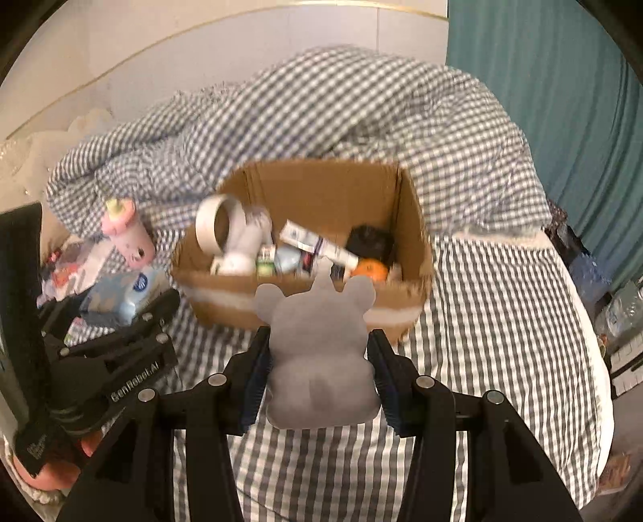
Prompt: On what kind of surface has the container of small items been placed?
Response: It has been placed on a bed covered with black-and-white checked fabric.

Prompt: Report the depth value at the surface at (x=288, y=145). Reply in plain English.
Response: The camera sees the surface at (x=288, y=145) at a depth of 34 cm.

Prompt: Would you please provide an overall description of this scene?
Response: A black gripper holds a grey, animal-shaped object with rounded ears in front of an open cardboard box filled with assorted small items. The box rests on black-and-white checked fabric, with a pink bottle-like object and a blue-and-white package to its left. A teal curtain hangs in the background, and another black gripper is visible at the left.

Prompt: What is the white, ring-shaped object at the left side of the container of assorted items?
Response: A roll of tape

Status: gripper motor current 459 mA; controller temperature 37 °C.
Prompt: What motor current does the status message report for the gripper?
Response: 459 mA

